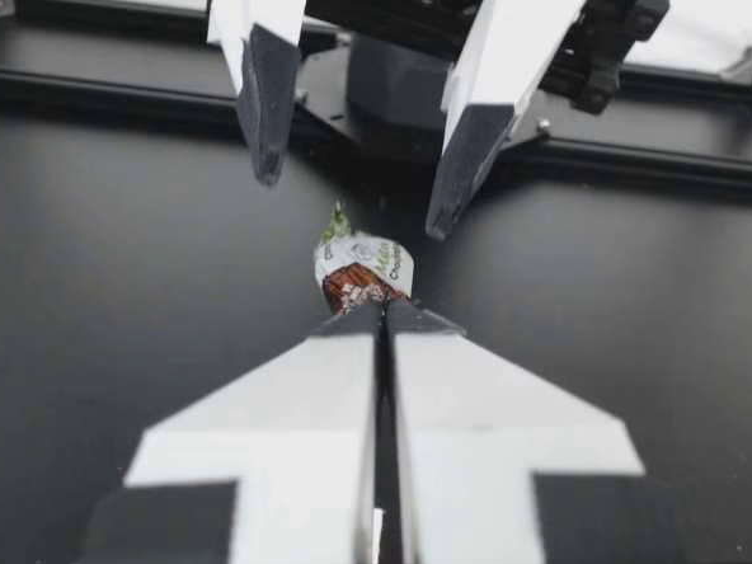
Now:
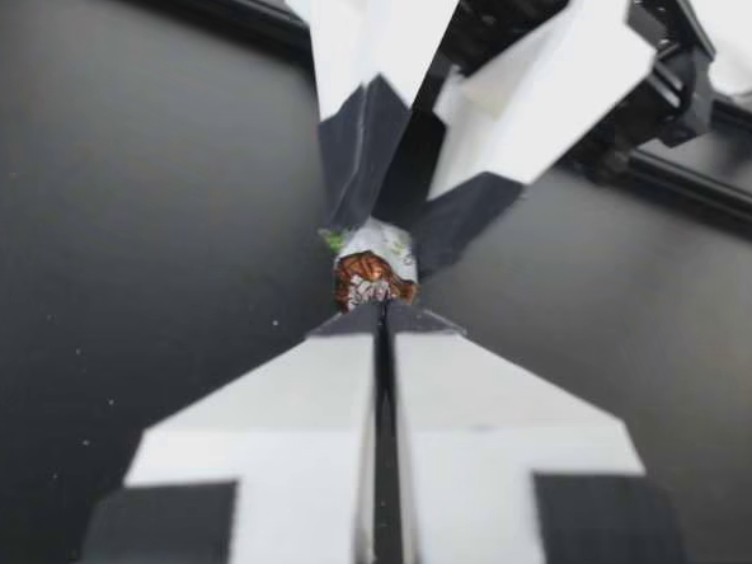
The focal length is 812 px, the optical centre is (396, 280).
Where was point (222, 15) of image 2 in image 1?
[205, 123]
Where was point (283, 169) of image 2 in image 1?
[288, 252]
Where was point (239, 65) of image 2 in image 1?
[228, 165]
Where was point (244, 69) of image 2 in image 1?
[234, 167]
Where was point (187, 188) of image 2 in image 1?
[199, 293]
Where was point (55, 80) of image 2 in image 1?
[58, 222]
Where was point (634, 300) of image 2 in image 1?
[662, 296]
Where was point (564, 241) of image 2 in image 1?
[579, 255]
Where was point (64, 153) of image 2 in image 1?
[77, 287]
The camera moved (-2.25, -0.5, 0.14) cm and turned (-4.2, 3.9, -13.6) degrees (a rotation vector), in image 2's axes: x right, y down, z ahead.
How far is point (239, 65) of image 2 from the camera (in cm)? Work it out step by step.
Match in image 1: (228, 165)
Lens distortion: small
Corrected for the turn = (228, 165) rotated by (4.2, -3.9, 13.6) degrees = (207, 57)
Parallax in x = 207 - 239 = -32 px
Pixels from centre = 207 - 396 = -189 px
Depth = (focal length * move right - pixels from centre * move ahead) / parallax = (812 * (-2.25) - (-189) * 0.14) / (-32) = (-1827 - (-26.46)) / (-32) = -1800.54 / (-32) = 56.3 cm
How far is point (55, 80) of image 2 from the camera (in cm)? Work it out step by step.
Match in image 1: (58, 222)
Lens distortion: small
Corrected for the turn = (58, 222) rotated by (4.2, -3.9, 13.6) degrees = (19, 71)
Parallax in x = 19 - 55 = -36 px
Pixels from centre = 19 - 396 = -377 px
Depth = (focal length * move right - pixels from centre * move ahead) / parallax = (812 * (-2.25) - (-377) * 0.14) / (-36) = (-1827 - (-52.78)) / (-36) = -1774.22 / (-36) = 49.3 cm
